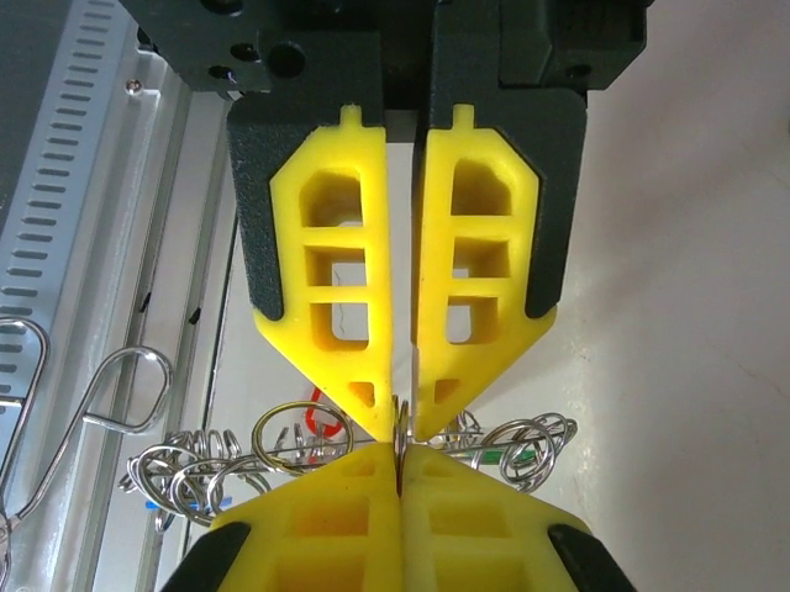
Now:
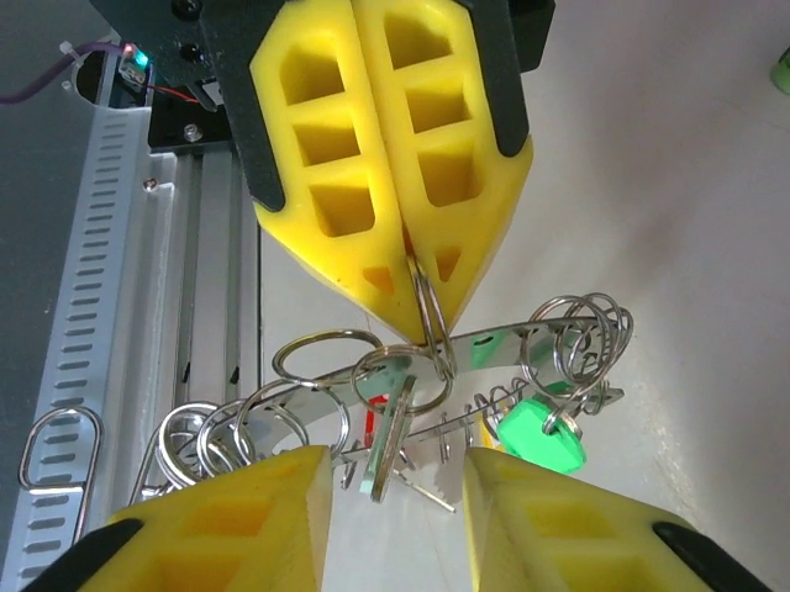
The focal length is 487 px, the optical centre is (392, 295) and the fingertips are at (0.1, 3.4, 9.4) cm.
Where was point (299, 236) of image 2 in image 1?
[291, 344]
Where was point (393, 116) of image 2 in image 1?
[432, 256]
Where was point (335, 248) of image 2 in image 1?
[325, 361]
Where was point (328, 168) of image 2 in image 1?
[332, 291]
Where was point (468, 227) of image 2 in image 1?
[473, 367]
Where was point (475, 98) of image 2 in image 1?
[519, 261]
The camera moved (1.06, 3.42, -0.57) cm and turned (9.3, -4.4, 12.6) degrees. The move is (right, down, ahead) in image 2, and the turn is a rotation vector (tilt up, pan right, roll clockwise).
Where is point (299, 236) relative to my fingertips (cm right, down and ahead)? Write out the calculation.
In image 1: (291, 344)
Lens distortion: small
Corrected for the turn = (291, 344) rotated by (-9.3, 4.4, -12.6) degrees = (349, 442)
Disparity in y = 442 - 236 = 206 px
Pixels from centre = 442 - 295 = 147 px
Depth = (focal length * move down - pixels from centre * move ahead) / disparity = (487 * 3.42 - 147 * (-0.57)) / 206 = (1665.54 - (-83.79)) / 206 = 1749.33 / 206 = 8.5 cm
Right of the camera = (x - centre x) * depth / focal length = (299 - 392) * 8.5 / 487 = -1.6 cm
Down from the camera = (y - centre y) * depth / focal length = (236 - 295) * 8.5 / 487 = -1.0 cm
From the fingertips = (right, down, depth) - fingertips = (-1.6, -1.0, 8.5) - (0.1, 3.4, 9.4) = (-1.7, -4.4, -0.9) cm
Would the fingertips close on that exact spot? no
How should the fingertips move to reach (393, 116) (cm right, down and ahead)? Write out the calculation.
In image 1: (432, 256)
Lens distortion: small
Corrected for the turn = (432, 256) rotated by (-9.3, 4.4, -12.6) degrees = (469, 323)
Disparity in y = 323 - 116 = 207 px
Pixels from centre = 323 - 295 = 28 px
Depth = (focal length * move down - pixels from centre * move ahead) / disparity = (487 * 3.42 - 28 * (-0.57)) / 207 = (1665.54 - (-15.96)) / 207 = 1681.5 / 207 = 8.1 cm
Right of the camera = (x - centre x) * depth / focal length = (393 - 392) * 8.1 / 487 = 0.0 cm
Down from the camera = (y - centre y) * depth / focal length = (116 - 295) * 8.1 / 487 = -3.0 cm
From the fingertips = (right, down, depth) - fingertips = (0.0, -3.0, 8.1) - (0.1, 3.4, 9.4) = (-0.1, -6.4, -1.3) cm
Would the fingertips close on that exact spot? no
